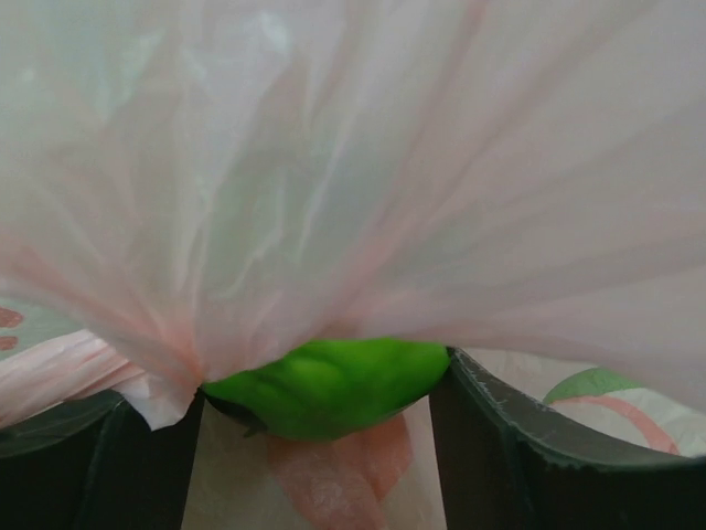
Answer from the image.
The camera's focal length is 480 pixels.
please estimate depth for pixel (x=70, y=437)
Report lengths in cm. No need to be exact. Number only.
7
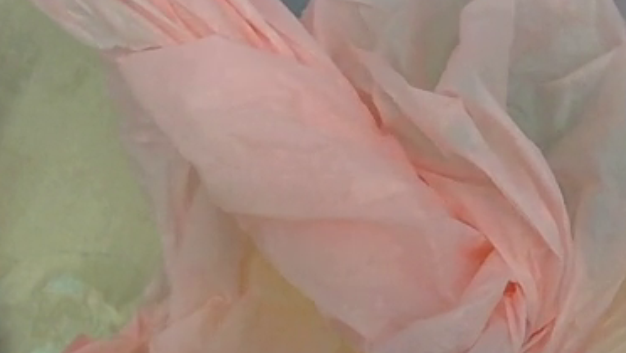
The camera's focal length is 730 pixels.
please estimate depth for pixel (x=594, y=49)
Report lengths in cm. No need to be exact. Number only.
17
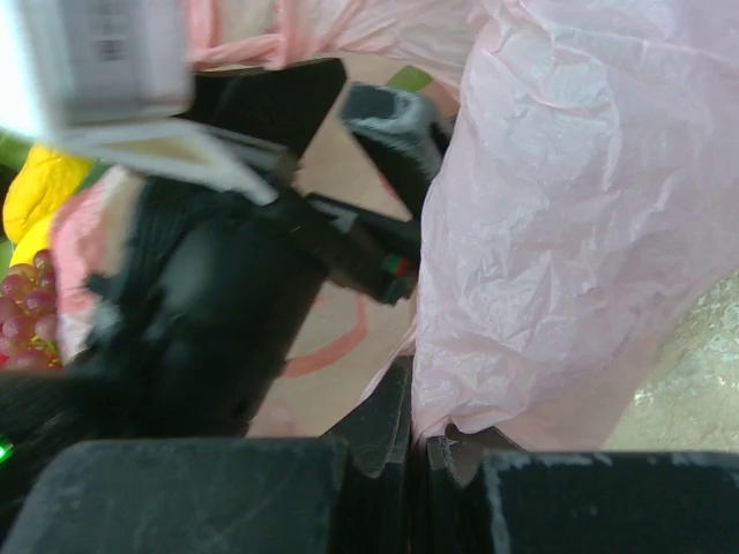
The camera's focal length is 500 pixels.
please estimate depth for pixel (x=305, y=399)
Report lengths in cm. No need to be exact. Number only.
36
